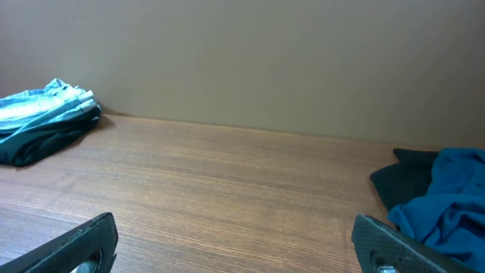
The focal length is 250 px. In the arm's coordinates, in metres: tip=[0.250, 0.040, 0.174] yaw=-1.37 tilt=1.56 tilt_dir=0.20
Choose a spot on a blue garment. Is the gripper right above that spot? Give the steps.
Blue garment: at (440, 219)
Where the gripper would land: below the picture
Gap right in the picture: about 0.228 m
Gap up in the picture: about 0.140 m
Picture right, in the arm's axes = (cos(yaw), sin(yaw)) = (cos(-1.37), sin(-1.37)) = (0.199, -0.980)
Picture up, in the arm's axes = (-sin(yaw), cos(yaw)) = (0.980, 0.199)
Move = gap right * picture right + gap up * picture up = 0.228 * (0.199, -0.980) + 0.140 * (0.980, 0.199) = (0.183, -0.196) m
Target = tip + move = (0.250, 0.040) + (0.183, -0.196) = (0.433, -0.156) m
Distance to move = sqrt(0.183^2 + (-0.196)^2) = 0.268 m
Lined up (within 0.02 m)? 0.268 >= 0.02, so no
